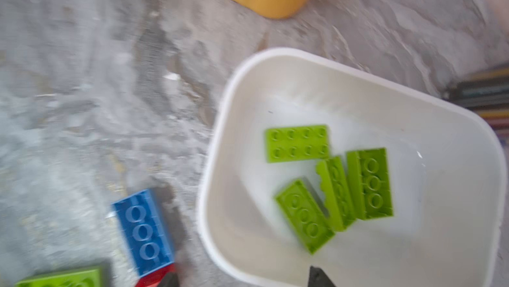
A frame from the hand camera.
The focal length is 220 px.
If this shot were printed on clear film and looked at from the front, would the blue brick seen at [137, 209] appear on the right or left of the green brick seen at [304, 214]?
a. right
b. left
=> b. left
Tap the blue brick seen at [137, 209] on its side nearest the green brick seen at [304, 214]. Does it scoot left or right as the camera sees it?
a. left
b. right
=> a. left
